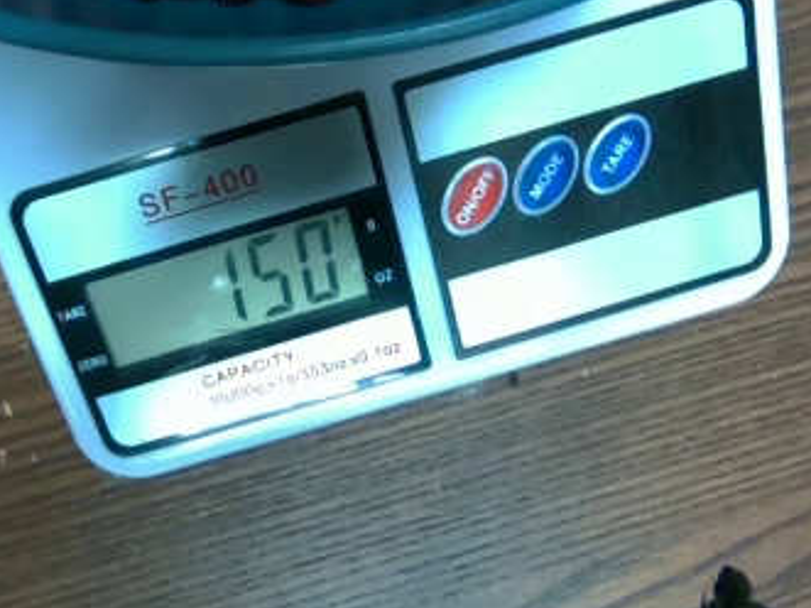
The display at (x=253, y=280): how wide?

2 centimetres

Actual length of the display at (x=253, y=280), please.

5 centimetres

